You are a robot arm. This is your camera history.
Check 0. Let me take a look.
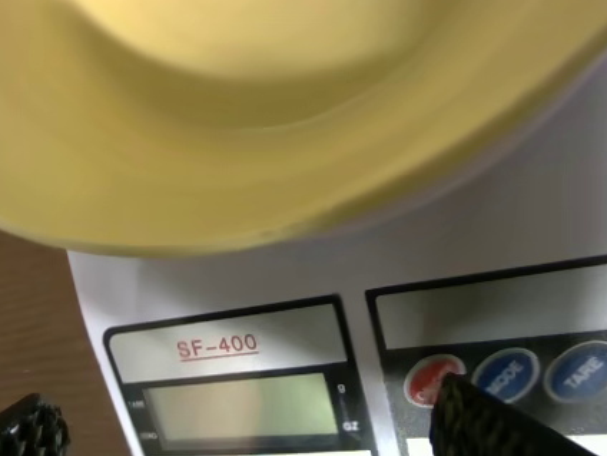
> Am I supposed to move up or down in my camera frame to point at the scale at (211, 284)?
Shift up, then it points at the scale at (211, 284).
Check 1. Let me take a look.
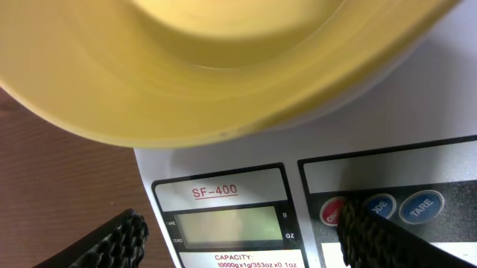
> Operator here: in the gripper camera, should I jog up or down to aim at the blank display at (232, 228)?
Should be down.
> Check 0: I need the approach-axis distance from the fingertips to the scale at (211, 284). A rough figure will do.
That'd be 3 cm.
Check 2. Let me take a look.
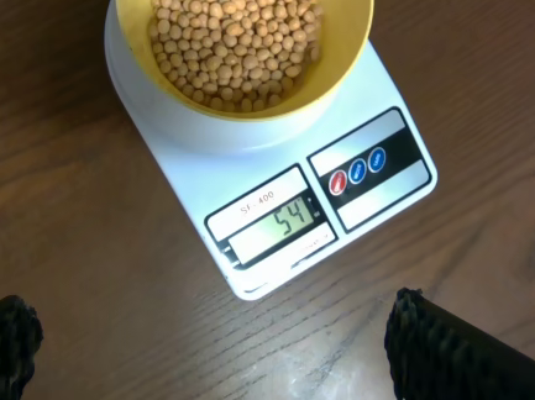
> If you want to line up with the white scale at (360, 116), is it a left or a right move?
Going by the photo, right.
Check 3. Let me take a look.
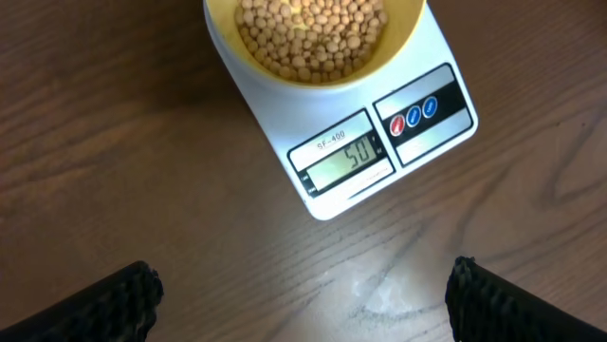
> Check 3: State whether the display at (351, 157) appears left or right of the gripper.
I'm going with right.
